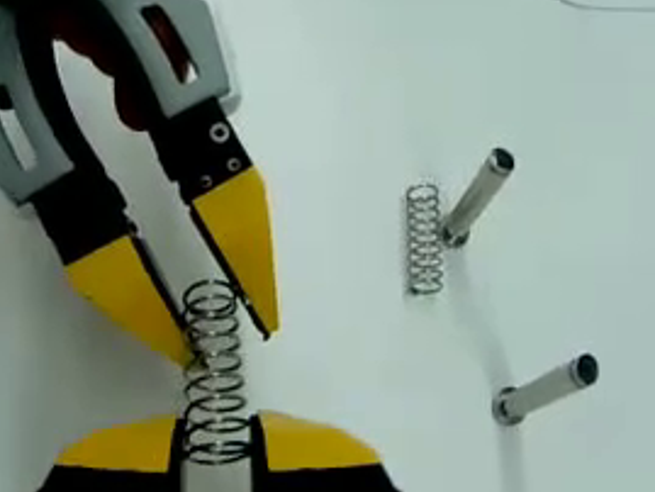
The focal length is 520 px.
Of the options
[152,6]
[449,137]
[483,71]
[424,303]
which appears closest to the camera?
[152,6]

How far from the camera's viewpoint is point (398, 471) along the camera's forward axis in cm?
18.8

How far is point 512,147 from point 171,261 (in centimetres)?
19.4

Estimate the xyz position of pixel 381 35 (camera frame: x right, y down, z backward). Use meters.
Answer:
(0.038, -0.131, -0.305)

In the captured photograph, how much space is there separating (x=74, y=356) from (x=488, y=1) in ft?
1.18

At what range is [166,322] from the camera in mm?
137

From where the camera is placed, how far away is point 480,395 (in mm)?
207

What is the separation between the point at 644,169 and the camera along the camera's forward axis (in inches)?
11.43

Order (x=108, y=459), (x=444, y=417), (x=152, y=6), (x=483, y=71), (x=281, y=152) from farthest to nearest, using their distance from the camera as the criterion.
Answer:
(x=483, y=71) → (x=281, y=152) → (x=444, y=417) → (x=152, y=6) → (x=108, y=459)

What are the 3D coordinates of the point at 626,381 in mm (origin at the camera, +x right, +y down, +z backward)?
(153, 71, -220)

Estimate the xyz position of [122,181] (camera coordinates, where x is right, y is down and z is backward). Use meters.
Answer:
(-0.095, -0.029, -0.225)

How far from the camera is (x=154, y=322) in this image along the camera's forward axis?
0.447 ft

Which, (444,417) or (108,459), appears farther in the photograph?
(444,417)

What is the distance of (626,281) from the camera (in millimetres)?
248

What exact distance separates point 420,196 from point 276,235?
7.2 cm

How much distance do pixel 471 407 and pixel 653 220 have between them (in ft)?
0.57

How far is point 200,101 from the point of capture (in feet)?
0.43

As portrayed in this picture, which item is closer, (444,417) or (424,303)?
(444,417)

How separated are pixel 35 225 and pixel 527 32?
344mm

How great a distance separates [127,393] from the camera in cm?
18.3

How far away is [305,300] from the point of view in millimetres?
214

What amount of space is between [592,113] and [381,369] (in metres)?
0.23

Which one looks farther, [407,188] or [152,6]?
[407,188]
